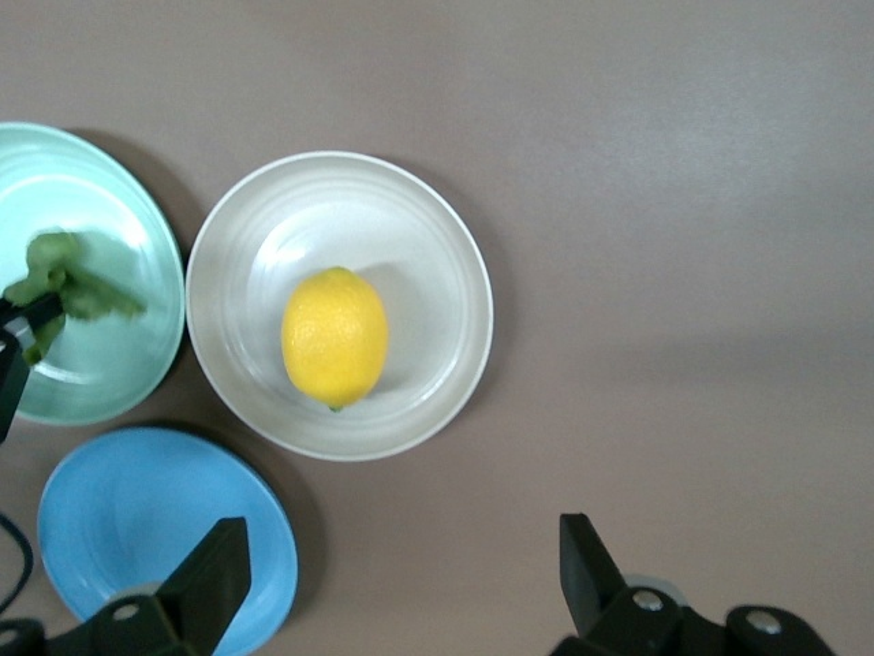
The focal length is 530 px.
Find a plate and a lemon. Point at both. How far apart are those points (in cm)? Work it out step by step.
Plate: pixel (310, 212), depth ≈ 33.4 cm
Lemon: pixel (335, 324), depth ≈ 29.2 cm
Offset in the image plane ≈ 7.5 cm
Depth offset = 33.4 - 29.2 = 4.2 cm
Total distance = √(offset in the image plane² + depth offset²) = √(7.5² + 4.2²) = 8.6 cm
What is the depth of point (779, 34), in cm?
29.3
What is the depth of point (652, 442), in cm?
34.9
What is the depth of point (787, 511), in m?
0.349
